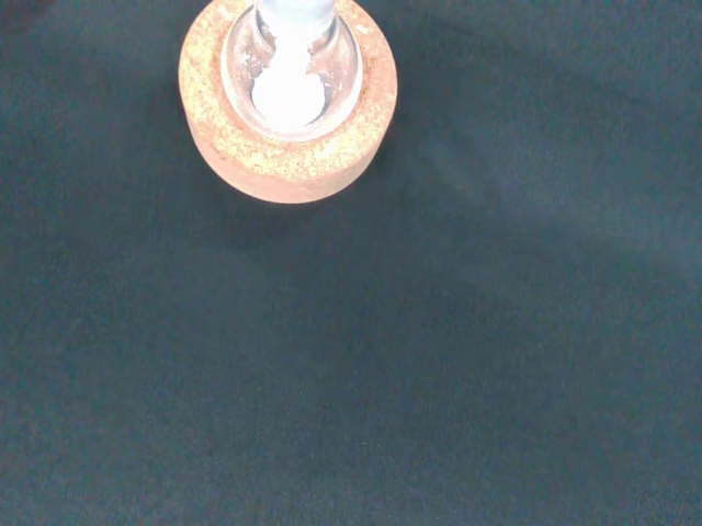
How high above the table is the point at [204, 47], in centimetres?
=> 2.9 cm
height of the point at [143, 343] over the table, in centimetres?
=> 0.0 cm
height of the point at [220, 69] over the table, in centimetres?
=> 3.0 cm
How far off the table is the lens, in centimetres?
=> 25.6 cm
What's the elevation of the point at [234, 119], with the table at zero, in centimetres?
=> 2.8 cm
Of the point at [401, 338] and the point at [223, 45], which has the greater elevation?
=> the point at [223, 45]
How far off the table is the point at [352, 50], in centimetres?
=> 3.6 cm
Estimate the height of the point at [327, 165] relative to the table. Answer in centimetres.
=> 2.5 cm
